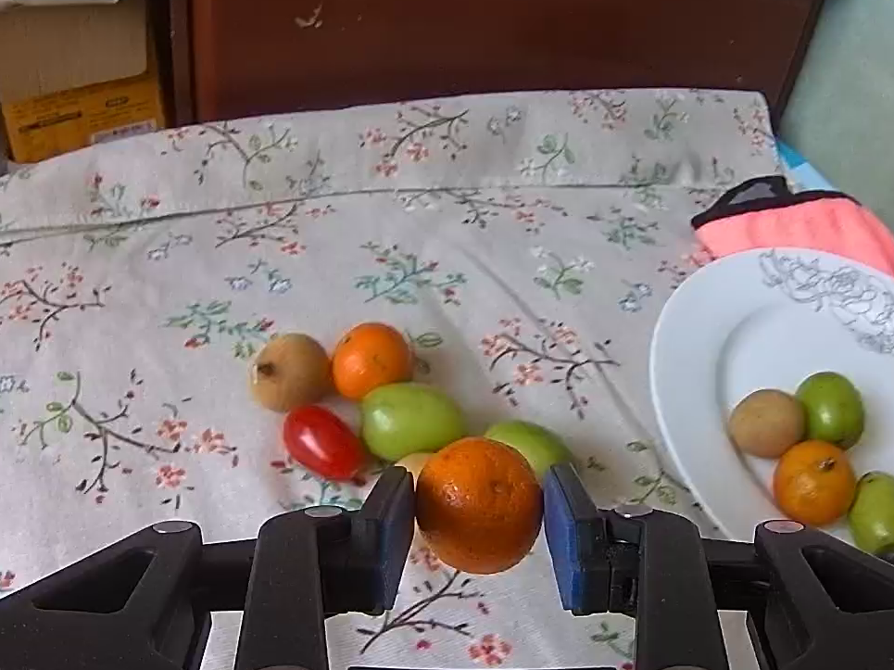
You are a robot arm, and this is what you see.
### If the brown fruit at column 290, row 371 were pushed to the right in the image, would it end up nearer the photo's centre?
yes

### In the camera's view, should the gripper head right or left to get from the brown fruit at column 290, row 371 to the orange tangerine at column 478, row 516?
right

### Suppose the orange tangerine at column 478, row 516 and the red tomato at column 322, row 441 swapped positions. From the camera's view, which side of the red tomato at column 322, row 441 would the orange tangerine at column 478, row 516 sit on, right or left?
left

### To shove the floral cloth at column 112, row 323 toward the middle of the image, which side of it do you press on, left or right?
left

